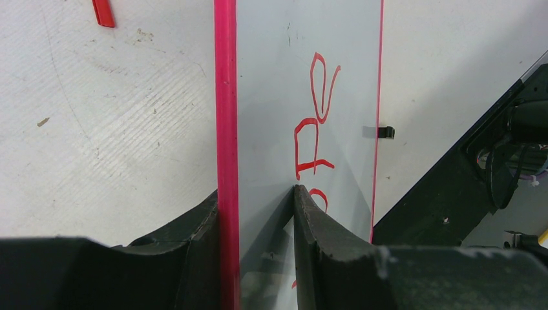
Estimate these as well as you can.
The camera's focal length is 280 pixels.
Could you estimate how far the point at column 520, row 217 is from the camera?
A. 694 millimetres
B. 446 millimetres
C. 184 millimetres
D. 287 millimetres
B
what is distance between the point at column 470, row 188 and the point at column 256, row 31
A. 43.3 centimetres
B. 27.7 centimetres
A
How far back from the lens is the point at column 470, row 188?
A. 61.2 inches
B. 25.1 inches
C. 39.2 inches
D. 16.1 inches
D
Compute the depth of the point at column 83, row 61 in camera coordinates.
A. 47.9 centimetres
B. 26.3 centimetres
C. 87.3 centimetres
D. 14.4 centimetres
B
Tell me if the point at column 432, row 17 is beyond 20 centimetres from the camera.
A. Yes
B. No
A
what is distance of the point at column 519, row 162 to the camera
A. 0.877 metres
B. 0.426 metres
B
